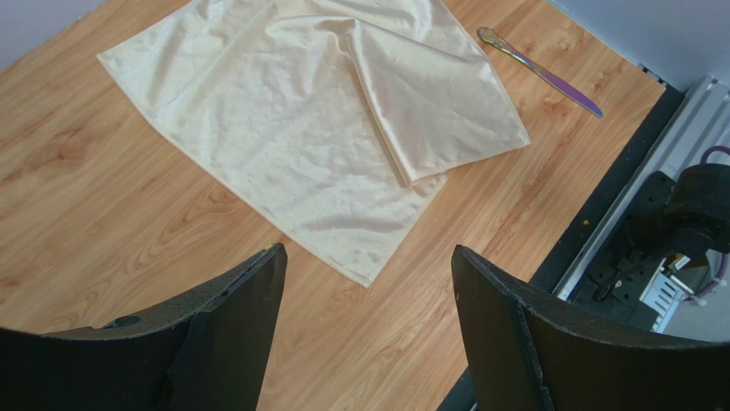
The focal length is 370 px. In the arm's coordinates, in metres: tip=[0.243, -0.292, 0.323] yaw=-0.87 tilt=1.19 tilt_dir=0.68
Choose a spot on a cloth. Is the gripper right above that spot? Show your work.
Cloth: at (325, 99)
Where the gripper would land: (352, 305)
Offset right in the image ≈ -0.045 m
Offset up in the image ≈ 0.280 m
Image right, in the arm's axes = (cos(yaw), sin(yaw)) = (cos(-0.87), sin(-0.87)) = (0.645, -0.764)
Image up, in the arm's axes = (-sin(yaw), cos(yaw)) = (0.764, 0.645)
Move = offset right × image right + offset up × image up = -0.045 × (0.645, -0.764) + 0.280 × (0.764, 0.645) = (0.185, 0.215) m
Goal = tip + move = (0.243, -0.292) + (0.185, 0.215) = (0.428, -0.077) m
Length of the move = √(0.185² + 0.215²) = 0.284 m
Lined up (within 0.02 m)? 0.284 ≥ 0.02, so no
